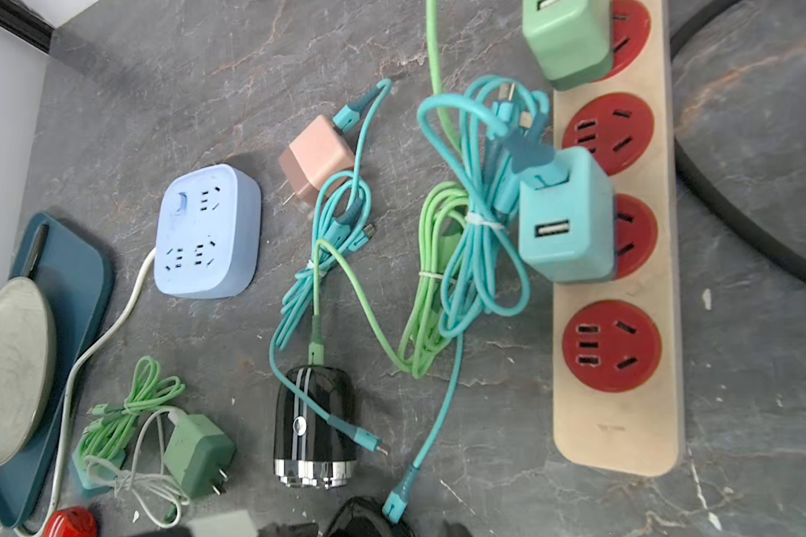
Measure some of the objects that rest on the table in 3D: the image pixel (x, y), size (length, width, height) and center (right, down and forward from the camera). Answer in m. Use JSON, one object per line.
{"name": "pink usb charger", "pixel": [320, 151], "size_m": [0.082, 0.042, 0.026], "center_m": [-0.044, -0.079, 0.302]}

